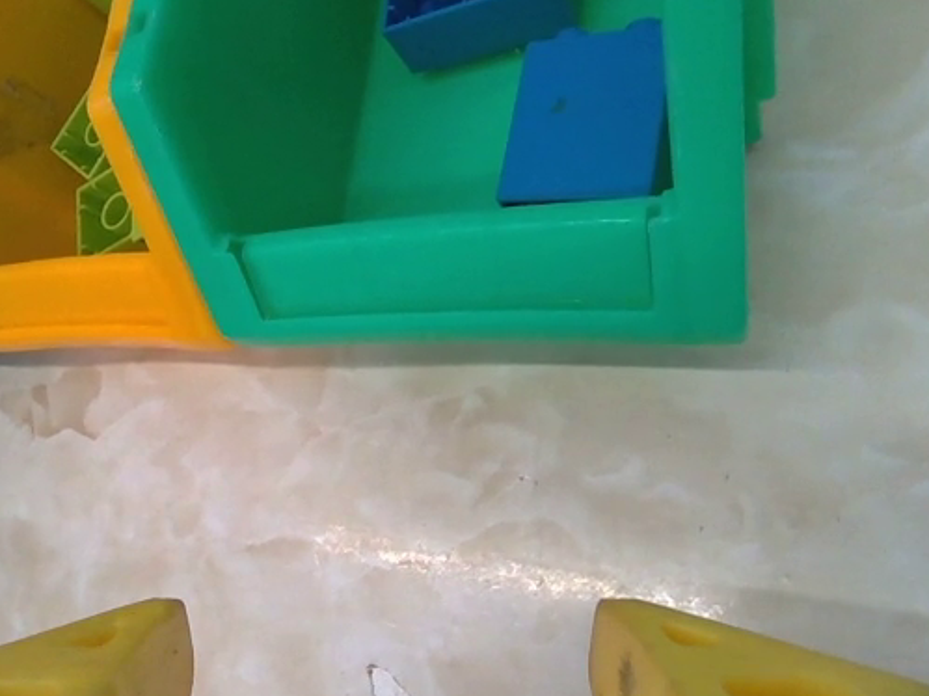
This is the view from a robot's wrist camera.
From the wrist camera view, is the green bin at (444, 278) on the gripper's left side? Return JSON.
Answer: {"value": false}
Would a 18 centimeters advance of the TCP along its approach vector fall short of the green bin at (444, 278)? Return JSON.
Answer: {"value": false}
